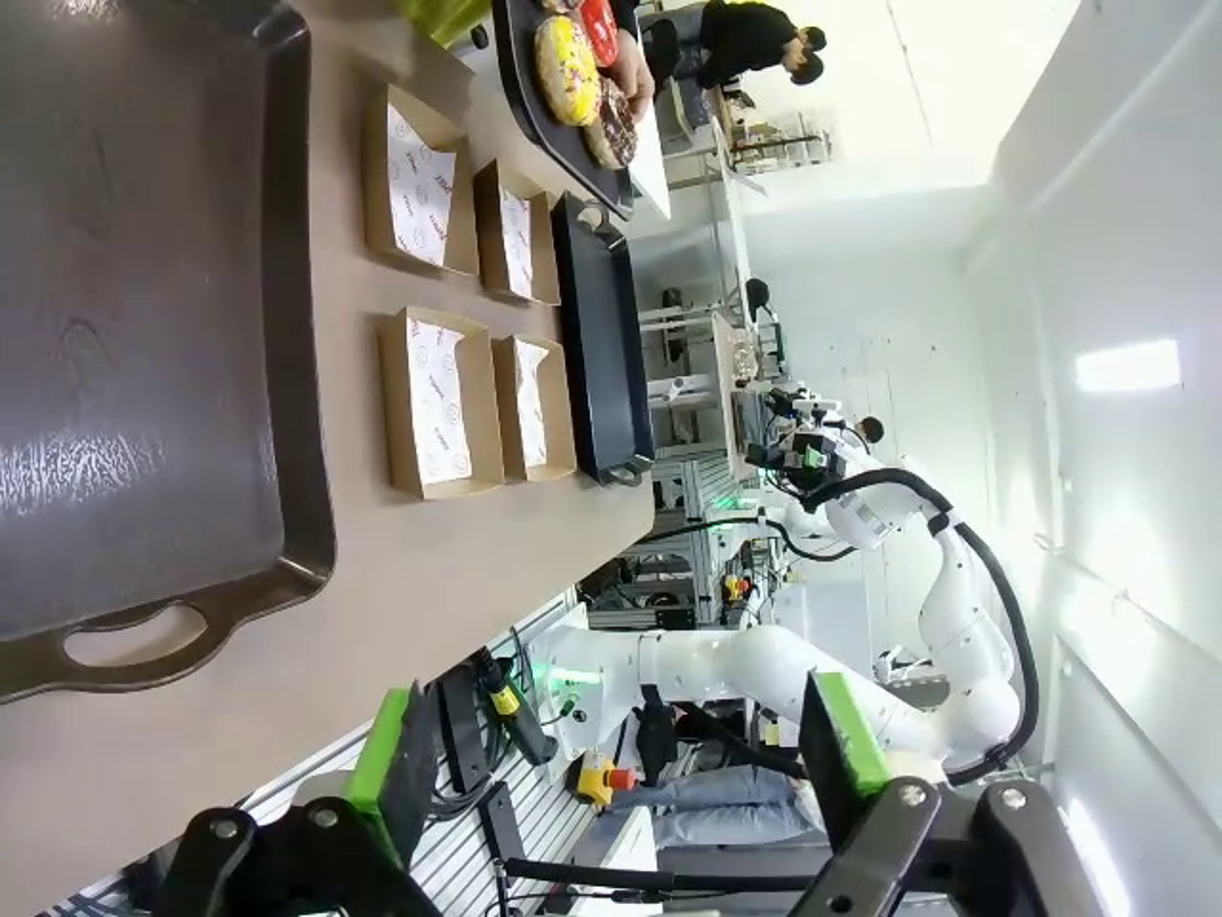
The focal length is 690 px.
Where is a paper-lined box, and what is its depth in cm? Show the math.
Pixel: (440, 377)
Endpoints: (433, 311), (449, 498)
Span in the image = √((449 − 433)² + (498 − 311)²) = 188 px
Physical span ≈ 15.8 cm
Distance from the camera = focal length × physical span ÷ span in the image = 690 × 15.8 ÷ 188 = 58.0 cm
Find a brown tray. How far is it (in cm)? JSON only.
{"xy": [163, 476], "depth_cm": 29.9}
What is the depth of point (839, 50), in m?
3.19
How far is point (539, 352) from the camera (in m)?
0.77
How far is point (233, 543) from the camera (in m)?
0.34
